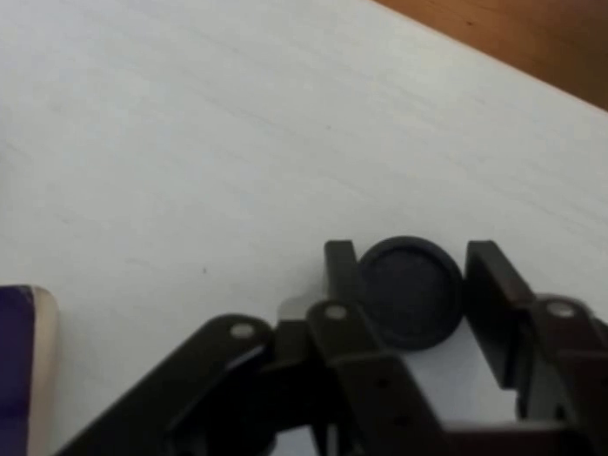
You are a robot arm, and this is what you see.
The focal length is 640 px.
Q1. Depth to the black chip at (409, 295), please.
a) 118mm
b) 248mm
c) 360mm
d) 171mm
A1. d) 171mm

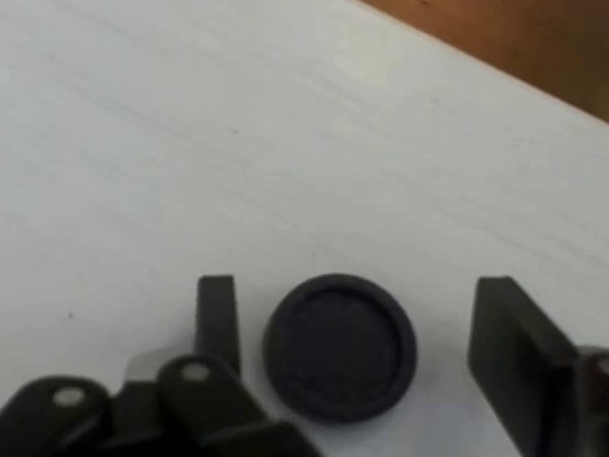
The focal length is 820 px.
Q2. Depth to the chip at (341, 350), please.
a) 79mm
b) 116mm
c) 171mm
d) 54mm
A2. c) 171mm

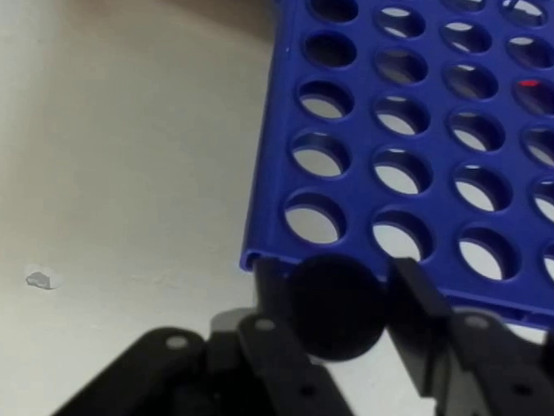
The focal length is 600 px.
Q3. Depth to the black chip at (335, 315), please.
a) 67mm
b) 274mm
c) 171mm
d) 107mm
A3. c) 171mm

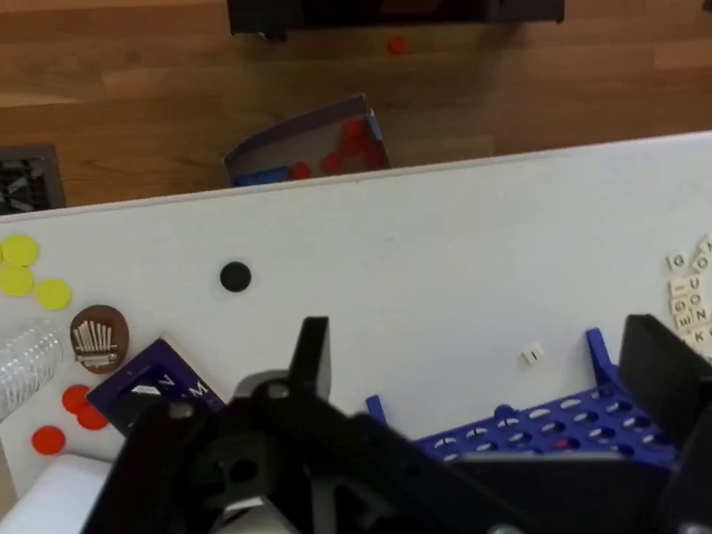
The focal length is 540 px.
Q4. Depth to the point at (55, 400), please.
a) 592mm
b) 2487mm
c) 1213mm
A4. a) 592mm

